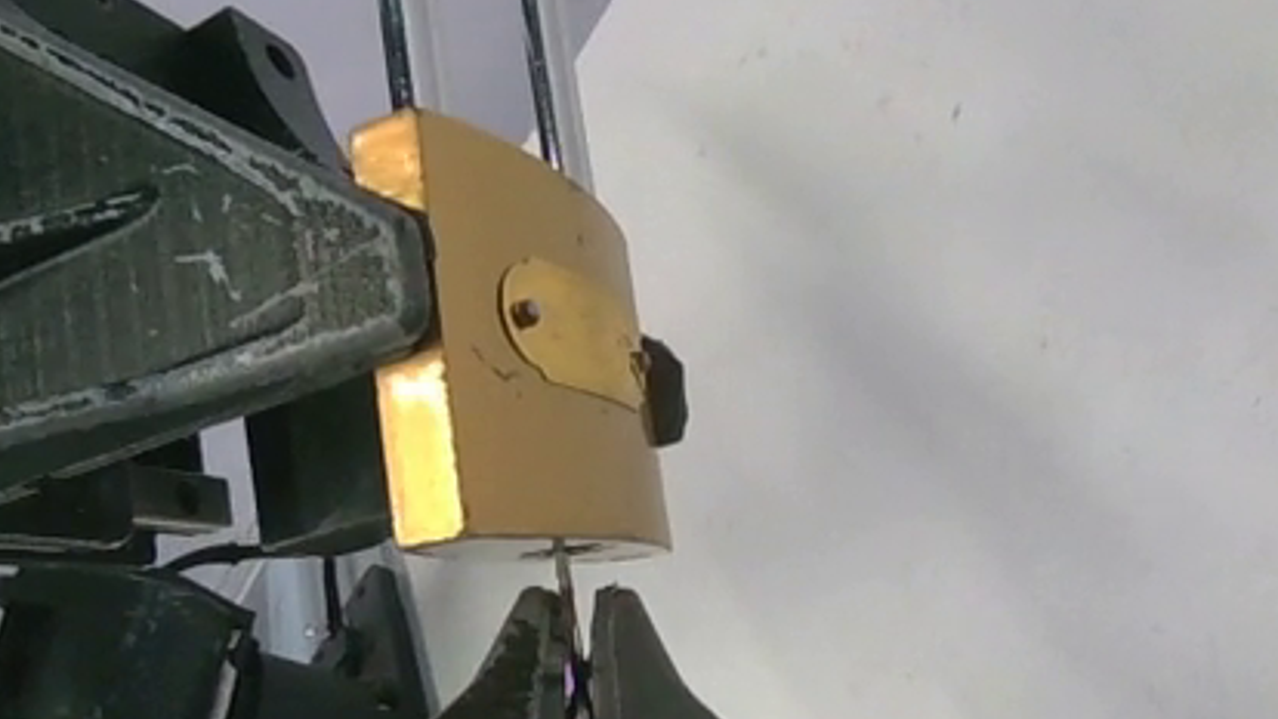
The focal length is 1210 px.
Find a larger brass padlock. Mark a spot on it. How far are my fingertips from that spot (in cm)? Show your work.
Where the fingertips would meet: at (582, 614), depth ~ 14.9 cm
Larger brass padlock: at (517, 439), depth ~ 13.0 cm
Forward = object depth - fingertip depth = 13.0 - 14.9 = -1.9 cm
Right of the fingertips ~ -0.7 cm
Down from the fingertips ~ -2.1 cm
Total distance = sqrt(forward**2 + right**2 + down**2) = sqrt((-1.9)**2 + (-0.7)**2 + (-2.1)**2) = 2.9 cm
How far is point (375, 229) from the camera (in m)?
0.117
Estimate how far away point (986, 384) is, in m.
0.284
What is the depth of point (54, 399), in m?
0.123
